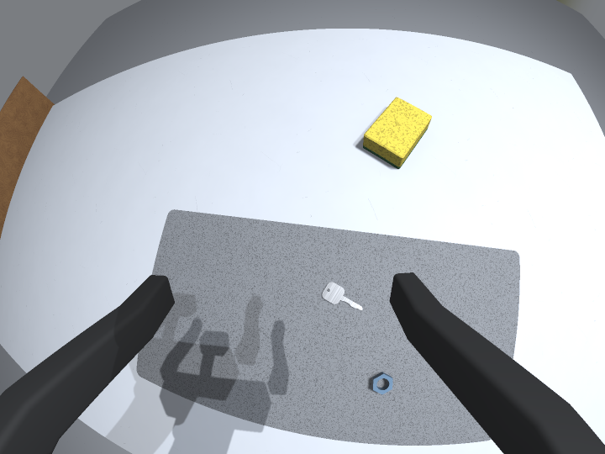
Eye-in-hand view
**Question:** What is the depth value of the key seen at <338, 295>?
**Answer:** Maybe 34.7 centimetres.

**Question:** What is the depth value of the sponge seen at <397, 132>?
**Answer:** Maybe 37.4 centimetres.

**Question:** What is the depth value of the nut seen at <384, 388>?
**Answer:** Maybe 29.3 centimetres.

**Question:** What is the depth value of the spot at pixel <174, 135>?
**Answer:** Maybe 48.9 centimetres.

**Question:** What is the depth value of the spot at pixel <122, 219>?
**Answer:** Maybe 44.6 centimetres.

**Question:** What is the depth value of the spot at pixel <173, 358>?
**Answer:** Maybe 35.1 centimetres.

